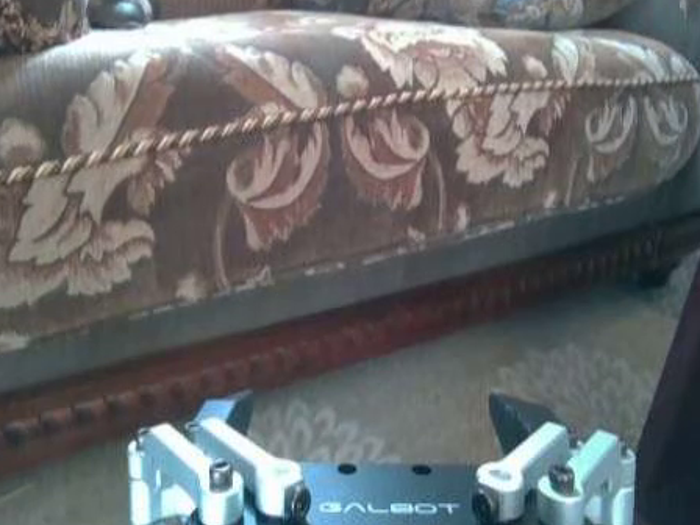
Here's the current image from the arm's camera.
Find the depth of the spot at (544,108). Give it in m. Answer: 0.795 meters.
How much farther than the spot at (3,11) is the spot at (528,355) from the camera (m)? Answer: 0.523 meters.
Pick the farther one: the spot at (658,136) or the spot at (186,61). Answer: The spot at (658,136).
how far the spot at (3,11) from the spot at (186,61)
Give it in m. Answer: 0.198 meters.
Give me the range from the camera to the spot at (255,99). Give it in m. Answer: 0.605 meters.
